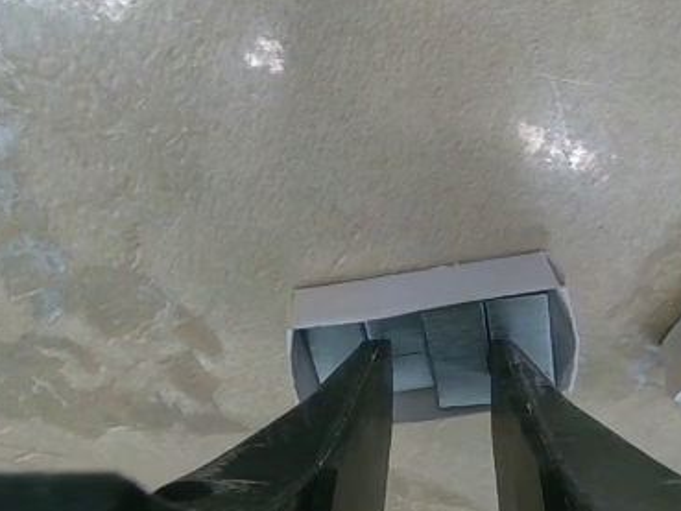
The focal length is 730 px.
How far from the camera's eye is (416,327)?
15.5 cm

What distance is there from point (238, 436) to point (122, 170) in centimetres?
7.1

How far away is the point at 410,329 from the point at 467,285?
0.056 feet

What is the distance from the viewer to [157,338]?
0.164 m

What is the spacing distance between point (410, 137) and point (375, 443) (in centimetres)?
5.7

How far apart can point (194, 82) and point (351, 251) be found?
44mm

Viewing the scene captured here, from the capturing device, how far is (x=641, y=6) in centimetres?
12.0

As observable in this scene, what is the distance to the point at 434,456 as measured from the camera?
180 millimetres

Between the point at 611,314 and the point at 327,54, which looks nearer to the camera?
the point at 327,54

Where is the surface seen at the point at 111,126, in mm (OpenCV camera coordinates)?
(-41, -23, 139)

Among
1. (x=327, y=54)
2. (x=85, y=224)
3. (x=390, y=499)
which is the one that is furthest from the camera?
(x=390, y=499)

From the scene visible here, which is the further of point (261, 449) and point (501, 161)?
point (501, 161)

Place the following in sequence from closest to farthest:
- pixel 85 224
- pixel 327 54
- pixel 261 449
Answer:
1. pixel 261 449
2. pixel 327 54
3. pixel 85 224

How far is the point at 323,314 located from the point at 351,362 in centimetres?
2.4

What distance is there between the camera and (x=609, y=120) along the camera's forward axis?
5.17 inches

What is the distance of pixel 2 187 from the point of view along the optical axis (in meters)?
0.147

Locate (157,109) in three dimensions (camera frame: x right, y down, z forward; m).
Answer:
(-0.032, -0.026, 0.137)

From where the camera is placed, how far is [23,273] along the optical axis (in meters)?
0.157

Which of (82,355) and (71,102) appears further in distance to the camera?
(82,355)

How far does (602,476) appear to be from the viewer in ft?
0.246

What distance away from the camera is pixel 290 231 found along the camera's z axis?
0.486 ft

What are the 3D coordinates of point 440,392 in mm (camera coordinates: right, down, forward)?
(23, 31, 163)

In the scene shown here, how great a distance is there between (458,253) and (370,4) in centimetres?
5.2
